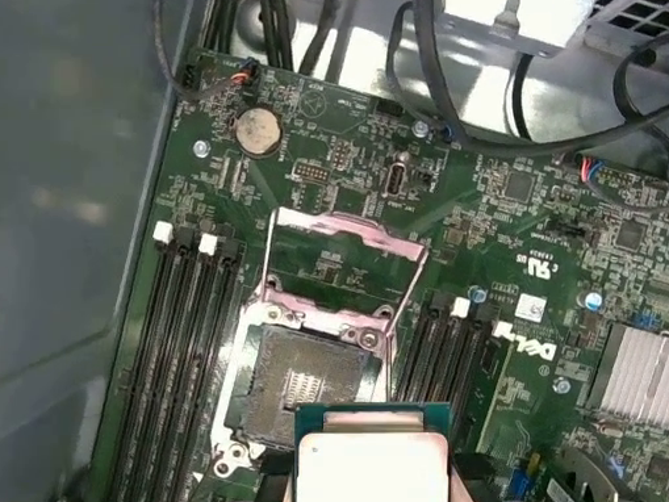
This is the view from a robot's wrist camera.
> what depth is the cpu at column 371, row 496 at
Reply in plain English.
Somewhere near 14.0 centimeters.
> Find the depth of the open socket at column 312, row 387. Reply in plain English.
24.8 centimeters, roughly.
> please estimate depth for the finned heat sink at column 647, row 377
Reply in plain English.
I'd estimate 23.7 centimeters.
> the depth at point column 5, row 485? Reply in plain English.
About 18.5 centimeters.
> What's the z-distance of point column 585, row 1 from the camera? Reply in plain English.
Looks like 15.9 centimeters.
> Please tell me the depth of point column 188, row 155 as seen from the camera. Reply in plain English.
Its depth is about 24.5 centimeters.
